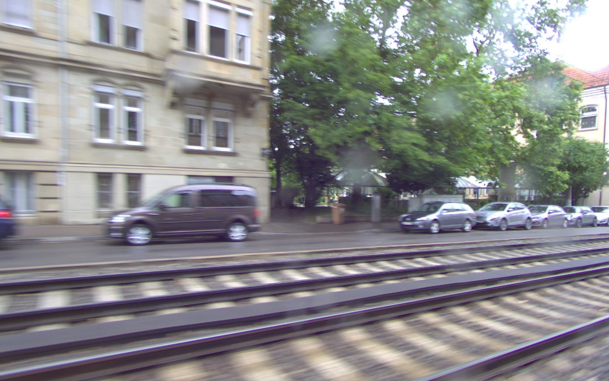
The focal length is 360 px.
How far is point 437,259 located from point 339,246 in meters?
2.45

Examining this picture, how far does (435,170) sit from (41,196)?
18502 mm

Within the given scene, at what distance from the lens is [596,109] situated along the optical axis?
135 ft

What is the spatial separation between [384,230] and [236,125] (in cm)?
813

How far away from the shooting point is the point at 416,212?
56.0 ft

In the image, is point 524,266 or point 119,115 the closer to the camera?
point 524,266

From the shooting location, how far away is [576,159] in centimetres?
3125

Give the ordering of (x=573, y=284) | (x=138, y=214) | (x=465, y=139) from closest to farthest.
(x=573, y=284) < (x=138, y=214) < (x=465, y=139)

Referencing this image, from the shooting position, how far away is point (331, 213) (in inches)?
760

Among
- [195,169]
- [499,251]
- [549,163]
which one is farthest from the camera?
[549,163]

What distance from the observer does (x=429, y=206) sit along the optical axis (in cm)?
1899

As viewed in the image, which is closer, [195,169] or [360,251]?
[360,251]

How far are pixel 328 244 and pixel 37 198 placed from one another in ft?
34.2

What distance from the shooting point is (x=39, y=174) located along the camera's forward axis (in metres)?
12.5

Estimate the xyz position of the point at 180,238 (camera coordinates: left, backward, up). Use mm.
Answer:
(4018, -11393, -1503)

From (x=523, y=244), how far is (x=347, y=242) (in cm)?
624

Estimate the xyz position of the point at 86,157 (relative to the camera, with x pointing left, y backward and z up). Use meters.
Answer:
(8.22, -13.25, 1.18)

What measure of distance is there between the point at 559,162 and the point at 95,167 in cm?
3535

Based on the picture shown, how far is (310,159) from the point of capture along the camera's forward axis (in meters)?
23.6

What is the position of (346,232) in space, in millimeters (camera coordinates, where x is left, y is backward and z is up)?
(-1744, -15100, -1689)

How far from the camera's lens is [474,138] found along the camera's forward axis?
2090cm

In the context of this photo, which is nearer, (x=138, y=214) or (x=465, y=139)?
(x=138, y=214)

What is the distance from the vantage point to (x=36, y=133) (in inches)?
491
